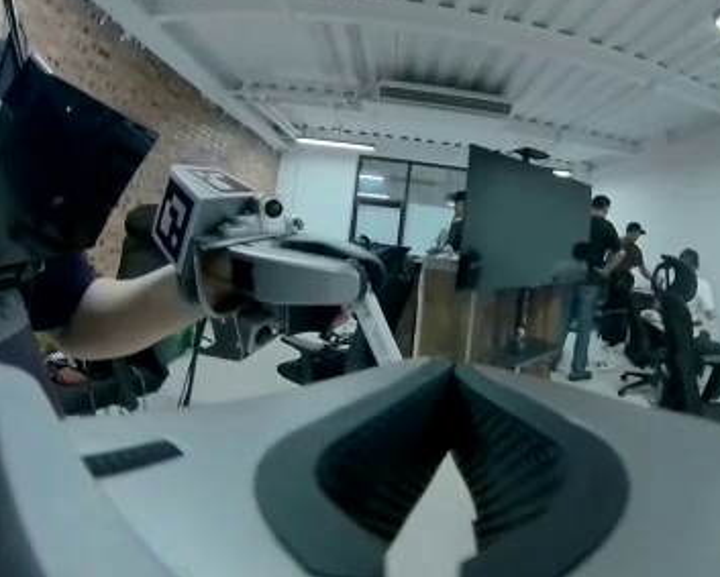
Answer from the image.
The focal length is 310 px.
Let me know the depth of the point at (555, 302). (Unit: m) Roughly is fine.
1.9
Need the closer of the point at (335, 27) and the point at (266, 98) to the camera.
point at (335, 27)
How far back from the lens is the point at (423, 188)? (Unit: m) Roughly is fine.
4.0
